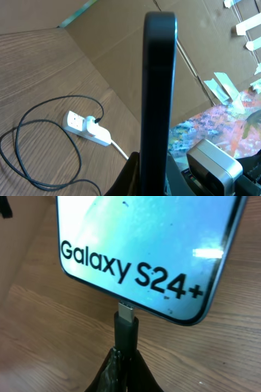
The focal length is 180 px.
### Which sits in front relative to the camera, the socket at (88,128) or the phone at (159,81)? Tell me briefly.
the phone

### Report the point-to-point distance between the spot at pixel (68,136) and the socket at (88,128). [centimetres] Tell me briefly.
Roughly 6.0 centimeters.

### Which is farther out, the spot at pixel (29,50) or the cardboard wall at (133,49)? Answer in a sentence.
It would be the cardboard wall at (133,49).

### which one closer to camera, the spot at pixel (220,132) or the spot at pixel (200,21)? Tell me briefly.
the spot at pixel (200,21)

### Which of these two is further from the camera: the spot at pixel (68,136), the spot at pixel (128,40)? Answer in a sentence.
It's the spot at pixel (128,40).

